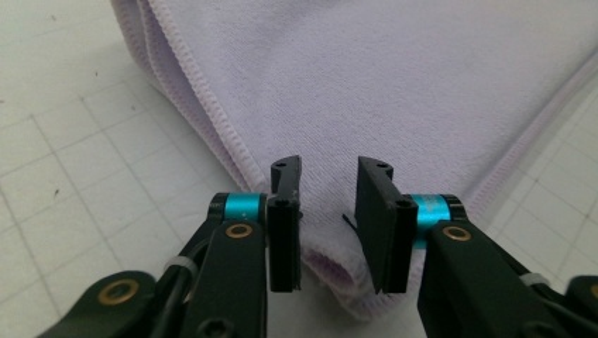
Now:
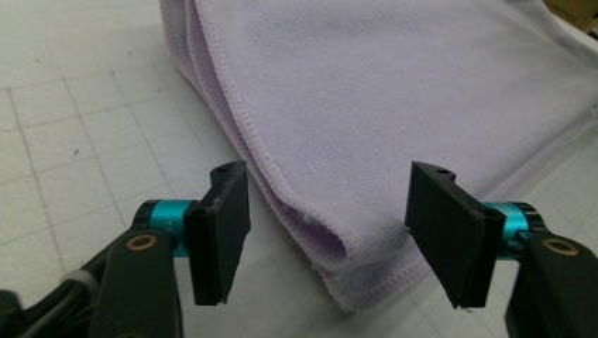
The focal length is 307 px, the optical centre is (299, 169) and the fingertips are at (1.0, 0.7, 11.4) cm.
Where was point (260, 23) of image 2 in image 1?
[230, 11]
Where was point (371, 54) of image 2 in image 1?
[355, 22]
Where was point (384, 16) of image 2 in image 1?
out of view
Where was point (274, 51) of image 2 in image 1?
[249, 39]
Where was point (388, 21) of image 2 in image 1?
out of view
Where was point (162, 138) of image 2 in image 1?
[144, 160]
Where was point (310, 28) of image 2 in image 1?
[286, 4]
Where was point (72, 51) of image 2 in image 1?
[36, 83]
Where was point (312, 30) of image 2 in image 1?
[288, 6]
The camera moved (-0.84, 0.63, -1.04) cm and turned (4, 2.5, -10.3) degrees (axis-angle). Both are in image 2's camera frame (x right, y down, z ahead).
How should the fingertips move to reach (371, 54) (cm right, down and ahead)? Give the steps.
Same point in image 1: (355, 22)
Lens distortion: small
With the camera's turn undone = (355, 22) rotated by (-4, -2.5, 10.3) degrees = (362, 59)
Parallax in x = 362 - 371 = -9 px, too small to triangulate
Depth by eye ≈ 19.9 cm
Right of the camera = (x - centre x) × depth / focal length = (371 - 299) × 19.9 / 307 = 4.7 cm
Down from the camera = (y - centre y) × depth / focal length = (54 - 169) × 19.9 / 307 = -7.5 cm
Offset = (right, down, depth) - fingertips = (4.7, -7.5, 19.9) - (1.0, 0.7, 11.4) = (3.7, -8.2, 8.5) cm
Between the fingers? no
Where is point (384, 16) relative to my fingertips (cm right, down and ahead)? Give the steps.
Same point in image 1: out of view, so can't triangulate
Depth by eye ≈ 22.0 cm
Right of the camera = (x - centre x) × depth / focal length = (384 - 299) × 22.0 / 307 = 6.1 cm
Down from the camera = (y - centre y) × depth / focal length = (16 - 169) × 22.0 / 307 = -11.0 cm
Offset = (right, down, depth) - fingertips = (6.1, -11.0, 22.0) - (1.0, 0.7, 11.4) = (5.1, -11.7, 10.6) cm
Between the fingers? no
